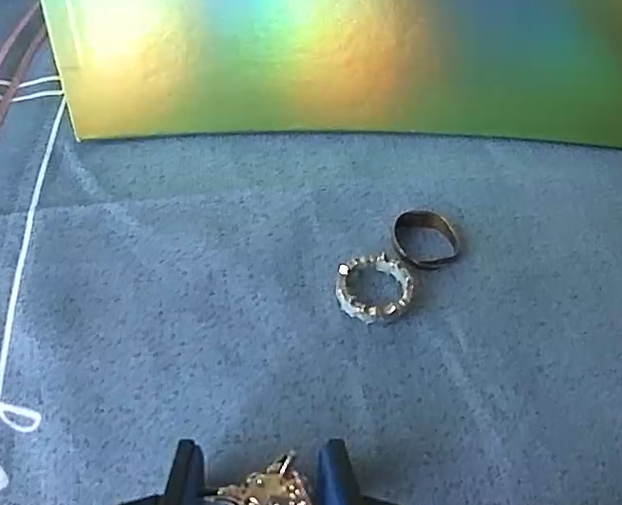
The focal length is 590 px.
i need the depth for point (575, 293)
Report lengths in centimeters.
Estimated at 17.0 centimeters.

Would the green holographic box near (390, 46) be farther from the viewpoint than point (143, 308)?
yes

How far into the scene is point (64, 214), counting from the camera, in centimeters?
18.6 centimeters from the camera.

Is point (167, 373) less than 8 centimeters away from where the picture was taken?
no

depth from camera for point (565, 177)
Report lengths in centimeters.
Looks like 21.0 centimeters.

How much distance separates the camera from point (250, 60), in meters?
It's 0.193 meters away.

